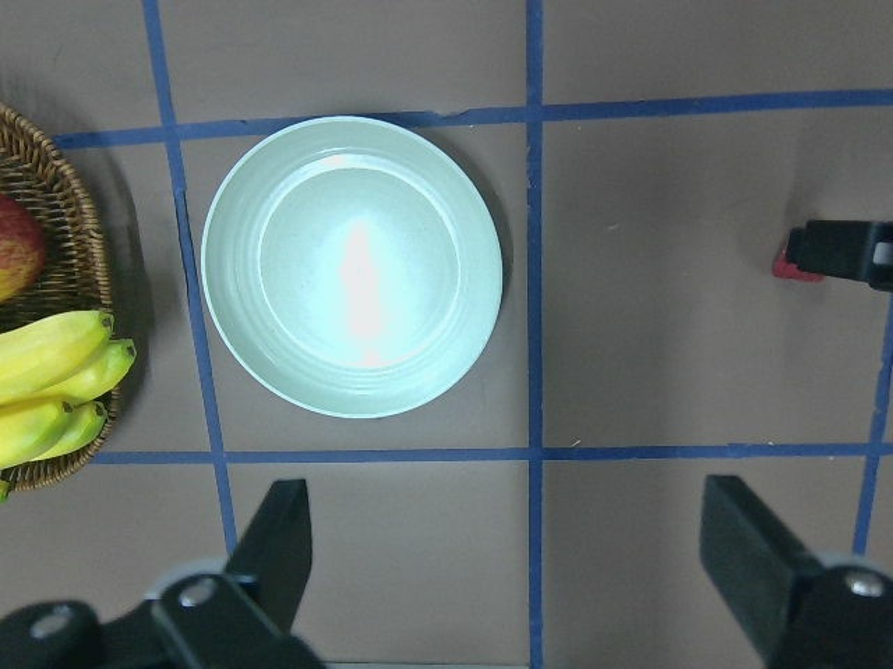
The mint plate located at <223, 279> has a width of 19.5 centimeters.
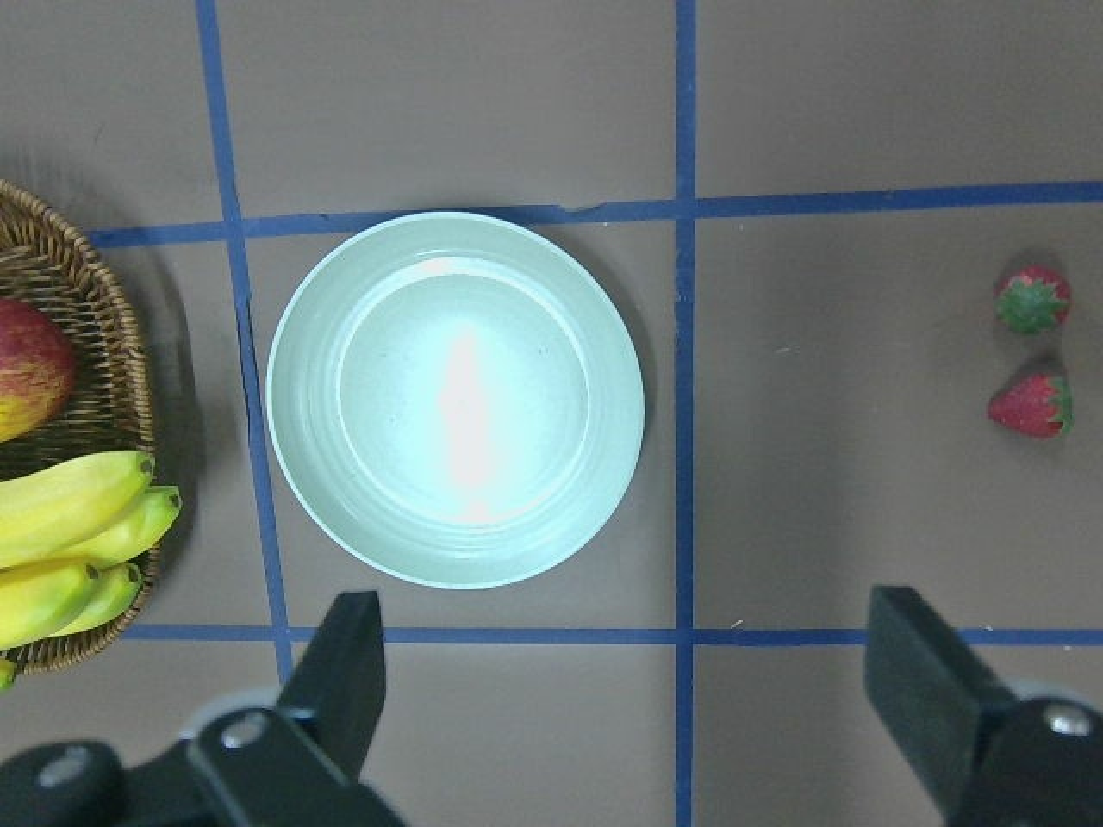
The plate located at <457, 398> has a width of 19.7 centimeters.
